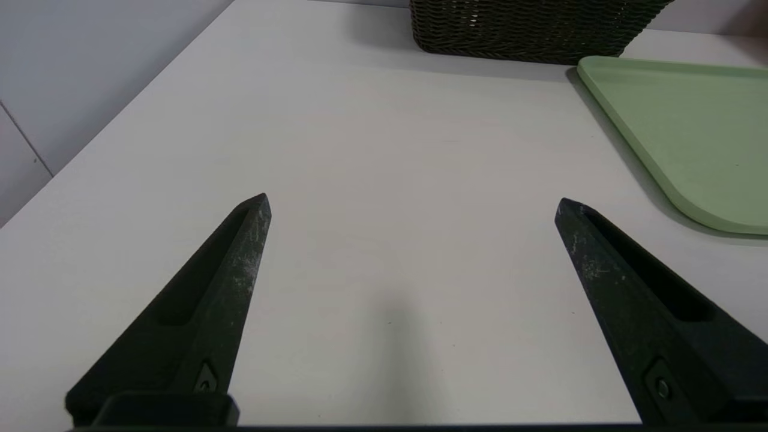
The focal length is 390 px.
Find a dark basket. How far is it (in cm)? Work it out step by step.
Pixel: (529, 30)
Edge pixels: (413, 32), (639, 32)
Size in the image = 639 − 413 = 226 px
Actual size ≈ 23.7 cm
Depth = focal length × actual size / size in the image = 390 × 23.7 / 226 = 40.9 cm
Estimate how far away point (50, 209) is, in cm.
23.7
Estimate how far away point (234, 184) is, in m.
0.263
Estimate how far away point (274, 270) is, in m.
0.215
